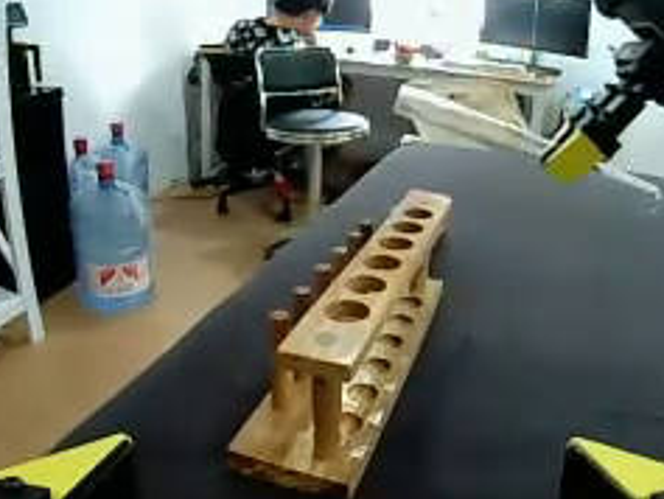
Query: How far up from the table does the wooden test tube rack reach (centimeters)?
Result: roughly 8.5 centimetres
